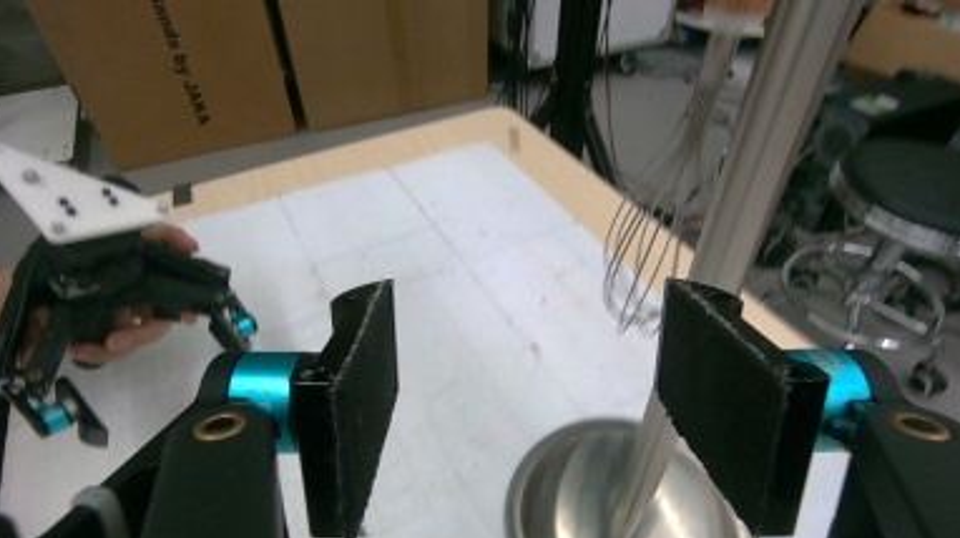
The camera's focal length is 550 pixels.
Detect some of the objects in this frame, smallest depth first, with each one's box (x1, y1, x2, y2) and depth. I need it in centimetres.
1. cardboard box: [25, 0, 294, 168]; 174.4 cm
2. cardboard box: [279, 0, 488, 128]; 194.5 cm

